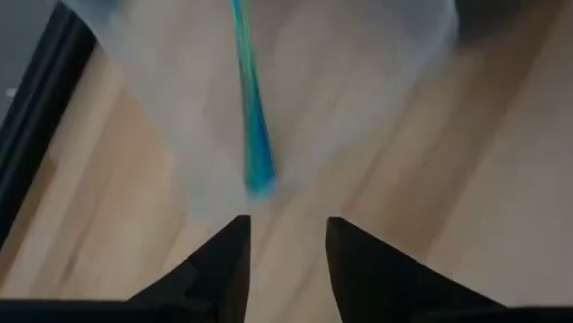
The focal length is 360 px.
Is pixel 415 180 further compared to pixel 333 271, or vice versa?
pixel 415 180

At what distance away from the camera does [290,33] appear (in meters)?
0.232

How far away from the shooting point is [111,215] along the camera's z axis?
0.817 ft

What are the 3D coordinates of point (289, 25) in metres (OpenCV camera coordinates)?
(0.001, -0.087, 0.233)

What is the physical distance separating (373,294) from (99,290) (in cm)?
24.1

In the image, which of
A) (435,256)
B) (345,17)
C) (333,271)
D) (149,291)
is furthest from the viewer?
(345,17)

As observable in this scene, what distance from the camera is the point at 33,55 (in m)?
0.262

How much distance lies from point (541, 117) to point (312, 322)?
0.173 meters

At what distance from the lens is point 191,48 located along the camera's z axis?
9.68 inches

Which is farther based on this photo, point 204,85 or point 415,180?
point 204,85

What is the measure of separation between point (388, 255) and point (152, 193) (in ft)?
0.664

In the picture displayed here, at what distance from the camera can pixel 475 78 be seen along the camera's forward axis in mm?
209

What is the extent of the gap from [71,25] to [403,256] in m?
0.276

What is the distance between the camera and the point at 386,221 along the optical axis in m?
0.212

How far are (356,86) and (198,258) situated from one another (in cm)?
17.3

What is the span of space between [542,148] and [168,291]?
0.700ft

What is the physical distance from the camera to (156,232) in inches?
9.49

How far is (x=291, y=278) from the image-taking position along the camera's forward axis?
8.66 inches

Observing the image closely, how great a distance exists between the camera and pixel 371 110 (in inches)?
8.63

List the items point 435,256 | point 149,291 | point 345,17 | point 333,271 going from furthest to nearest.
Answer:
point 345,17 > point 435,256 > point 333,271 > point 149,291

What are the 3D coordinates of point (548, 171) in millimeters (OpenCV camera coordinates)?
(140, 6, 198)

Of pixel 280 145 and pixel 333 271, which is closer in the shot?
pixel 333 271

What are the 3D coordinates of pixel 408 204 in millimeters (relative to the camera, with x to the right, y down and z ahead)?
(71, 25, 210)
